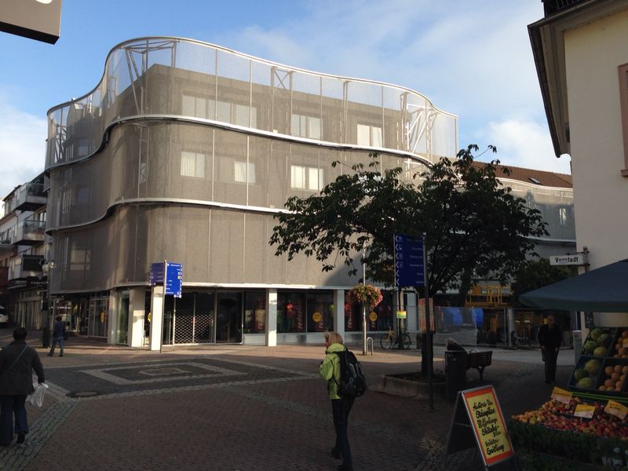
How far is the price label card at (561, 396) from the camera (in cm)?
691.0
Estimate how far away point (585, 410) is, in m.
6.438
